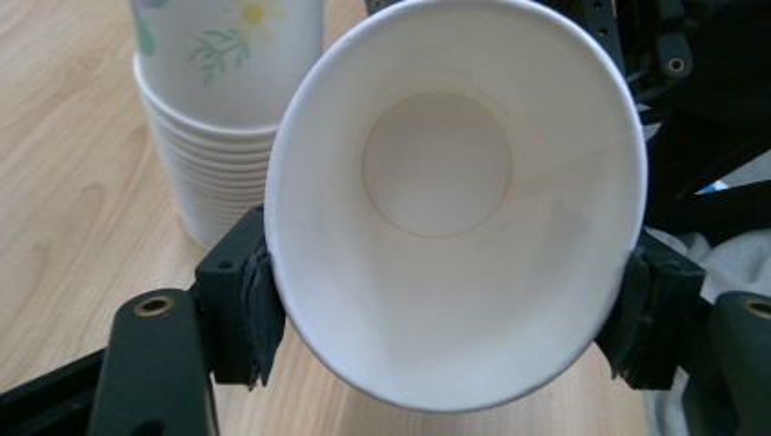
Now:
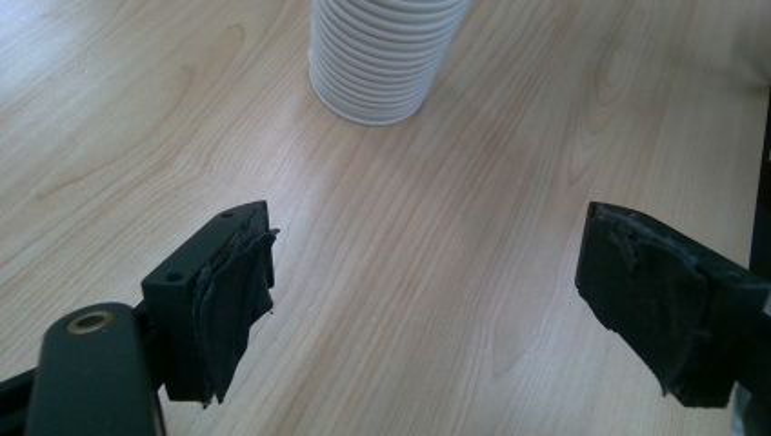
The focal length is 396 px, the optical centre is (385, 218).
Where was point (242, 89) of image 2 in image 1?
[109, 255]
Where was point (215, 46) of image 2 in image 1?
[71, 214]
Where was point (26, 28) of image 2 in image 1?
out of view
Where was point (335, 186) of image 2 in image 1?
hidden
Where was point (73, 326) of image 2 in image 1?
on the gripper
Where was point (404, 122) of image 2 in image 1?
hidden
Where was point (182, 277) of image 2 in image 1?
on the gripper
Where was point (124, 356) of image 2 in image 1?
on the gripper
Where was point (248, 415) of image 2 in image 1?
out of view
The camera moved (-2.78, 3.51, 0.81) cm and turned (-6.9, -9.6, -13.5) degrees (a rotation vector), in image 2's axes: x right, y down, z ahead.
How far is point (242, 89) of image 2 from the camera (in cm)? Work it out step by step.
Match in image 1: (109, 255)
Lens distortion: small
Without the rotation = (109, 255) rotated by (6.9, 9.6, 13.5) degrees = (201, 154)
Shift in y = 154 - 89 = 65 px
Pixels from centre = 154 - 218 = -64 px
Depth = (focal length * move down - pixels from centre * move ahead) / shift = (396 * 3.51 - (-64) * 0.81) / 65 = (1389.96 - (-51.84)) / 65 = 1441.8 / 65 = 22.2 cm
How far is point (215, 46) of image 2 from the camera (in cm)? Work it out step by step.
Match in image 1: (71, 214)
Lens distortion: small
Without the rotation = (71, 214) rotated by (6.9, 9.6, 13.5) degrees = (176, 110)
Shift in y = 110 - 46 = 64 px
Pixels from centre = 110 - 218 = -108 px
Depth = (focal length * move down - pixels from centre * move ahead) / shift = (396 * 3.51 - (-108) * 0.81) / 64 = (1389.96 - (-87.48)) / 64 = 1477.44 / 64 = 23.1 cm
